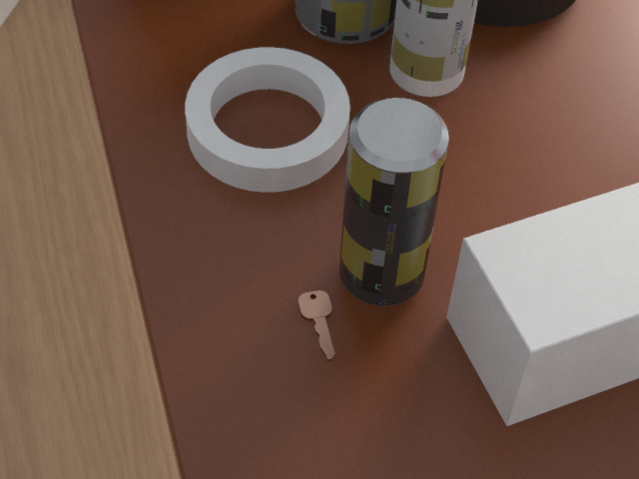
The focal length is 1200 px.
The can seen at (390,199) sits 0.64 m from the camera.
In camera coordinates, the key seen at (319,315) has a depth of 0.72 m.
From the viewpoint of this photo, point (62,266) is 1.86 m away.
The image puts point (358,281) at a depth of 0.71 m.
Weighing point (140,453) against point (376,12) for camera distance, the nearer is point (376,12).
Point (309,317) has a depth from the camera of 0.72 m.
